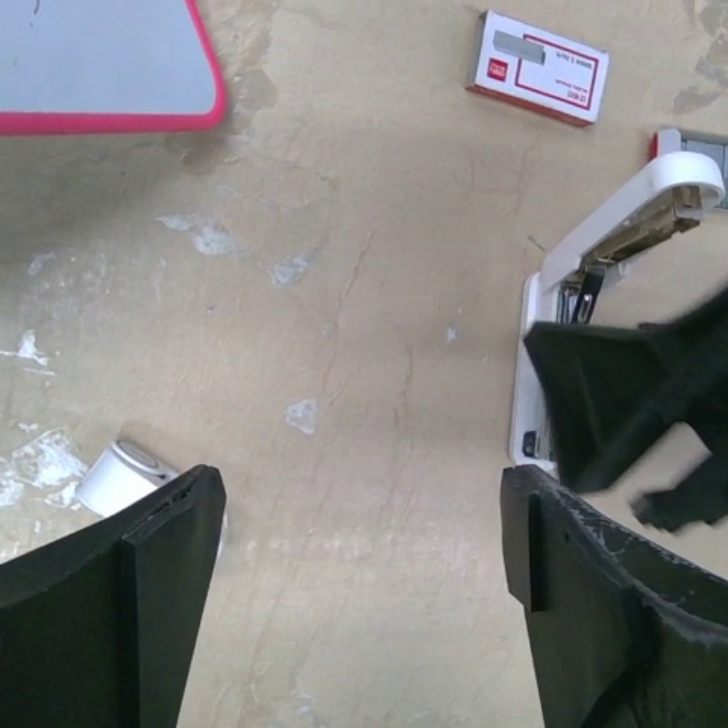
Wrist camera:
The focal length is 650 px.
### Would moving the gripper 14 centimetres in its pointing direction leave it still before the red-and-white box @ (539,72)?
Yes.

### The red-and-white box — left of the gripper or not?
No.

